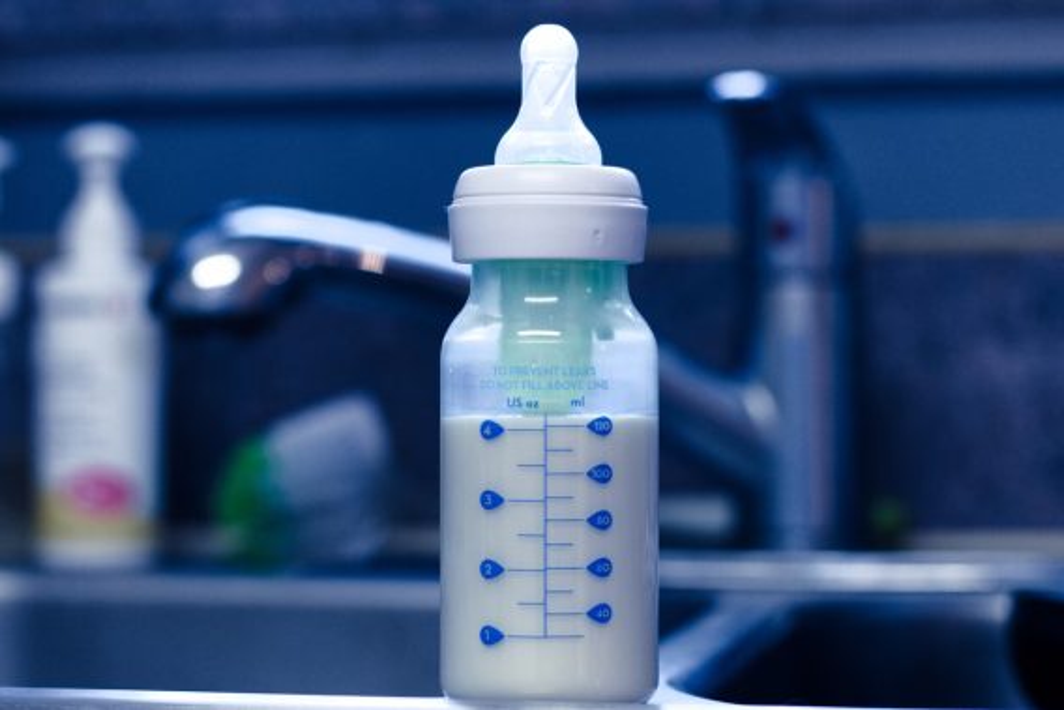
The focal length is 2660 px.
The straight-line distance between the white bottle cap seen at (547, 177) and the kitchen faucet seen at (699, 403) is 32.6 cm.
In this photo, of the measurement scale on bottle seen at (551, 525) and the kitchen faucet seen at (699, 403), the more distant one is the kitchen faucet.
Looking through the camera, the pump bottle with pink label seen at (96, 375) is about 105.5 cm away.
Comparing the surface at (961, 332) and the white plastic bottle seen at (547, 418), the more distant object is the surface at (961, 332).
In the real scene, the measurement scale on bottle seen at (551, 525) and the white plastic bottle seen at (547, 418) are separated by 2.7 cm, point to point.
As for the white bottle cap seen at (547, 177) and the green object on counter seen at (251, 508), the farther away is the green object on counter.
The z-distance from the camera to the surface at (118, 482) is 105.4 cm.
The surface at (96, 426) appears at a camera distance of 105.5 cm.
